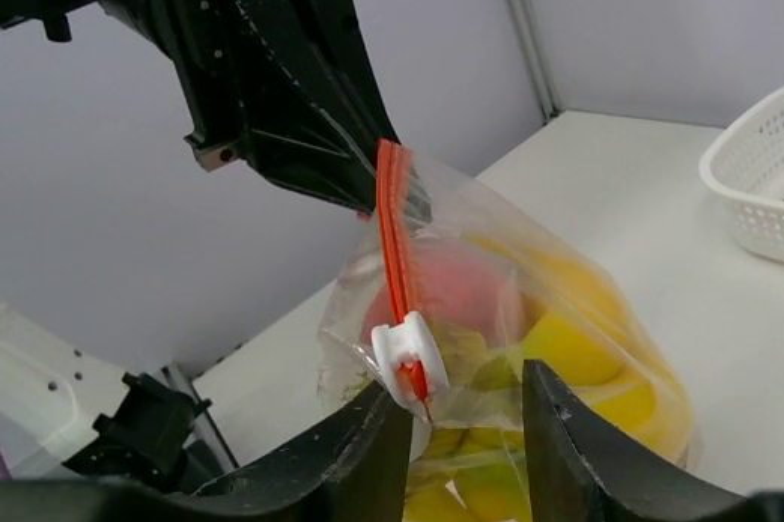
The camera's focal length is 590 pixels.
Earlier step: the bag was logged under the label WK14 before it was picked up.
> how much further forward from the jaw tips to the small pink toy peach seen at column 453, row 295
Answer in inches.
1.1
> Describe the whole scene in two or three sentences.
A clear plastic bag with a red-orange zip and a white slider sits on a white surface, with yellow and pinkish-red round items inside. A black robot gripper reaches down from the upper left to hold the bag's top edge, while a second pair of dark jaws is in the foreground. A white perforated basket stands to the right, and pale walls enclose the work area.
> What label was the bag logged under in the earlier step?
The bag was logged under the label WK14.
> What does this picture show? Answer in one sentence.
A robot arm holds up the top of a clear zip bag full of yellow and pinkish-red fruit-like items over a white surface, with dark gripper jaws in the foreground.
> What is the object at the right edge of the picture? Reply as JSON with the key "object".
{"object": "white plastic basket with holes"}
